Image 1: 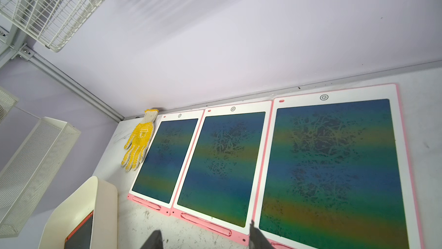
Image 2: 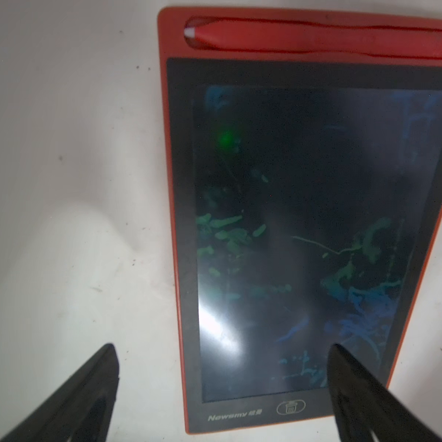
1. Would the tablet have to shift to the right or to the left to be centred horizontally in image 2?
left
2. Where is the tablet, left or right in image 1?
left
